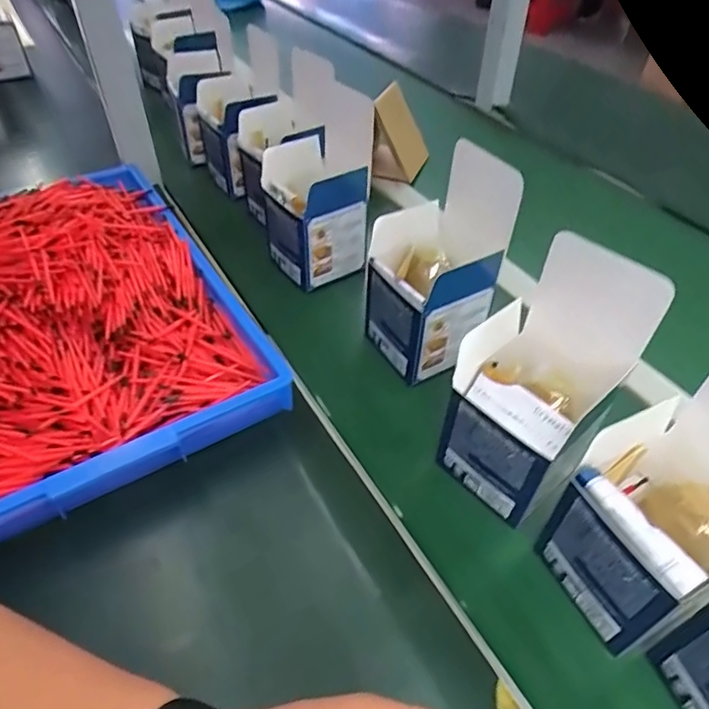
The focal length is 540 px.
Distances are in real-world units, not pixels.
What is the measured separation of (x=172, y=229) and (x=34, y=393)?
0.214m

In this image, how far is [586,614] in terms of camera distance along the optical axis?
34.9 centimetres

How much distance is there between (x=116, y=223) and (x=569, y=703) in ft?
1.906

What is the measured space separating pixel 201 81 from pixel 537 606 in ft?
2.307

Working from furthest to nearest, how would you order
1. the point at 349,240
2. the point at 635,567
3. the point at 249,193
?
the point at 249,193, the point at 349,240, the point at 635,567

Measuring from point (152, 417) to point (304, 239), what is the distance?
23.5cm

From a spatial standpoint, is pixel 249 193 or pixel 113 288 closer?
pixel 113 288

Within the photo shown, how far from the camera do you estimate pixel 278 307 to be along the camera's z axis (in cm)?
65.0

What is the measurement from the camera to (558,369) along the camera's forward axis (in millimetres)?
391

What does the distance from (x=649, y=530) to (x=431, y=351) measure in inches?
8.95

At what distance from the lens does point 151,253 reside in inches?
21.53

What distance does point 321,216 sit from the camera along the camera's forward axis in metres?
0.538

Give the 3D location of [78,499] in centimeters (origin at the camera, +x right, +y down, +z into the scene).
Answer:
(-19.2, 10.1, 37.7)

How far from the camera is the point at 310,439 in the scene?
0.460 m

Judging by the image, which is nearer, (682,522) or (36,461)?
(682,522)

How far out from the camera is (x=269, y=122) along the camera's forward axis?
0.655 metres

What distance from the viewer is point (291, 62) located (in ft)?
2.010

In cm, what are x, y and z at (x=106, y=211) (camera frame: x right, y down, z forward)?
(-26.4, -15.3, 57.7)

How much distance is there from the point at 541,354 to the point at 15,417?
15.85 inches

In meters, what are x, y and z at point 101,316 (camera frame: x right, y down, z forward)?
(-0.222, -0.033, 0.474)

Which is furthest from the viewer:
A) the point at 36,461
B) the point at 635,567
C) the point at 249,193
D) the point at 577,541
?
the point at 249,193

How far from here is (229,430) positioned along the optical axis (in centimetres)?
43.3

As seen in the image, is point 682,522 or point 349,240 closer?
point 682,522
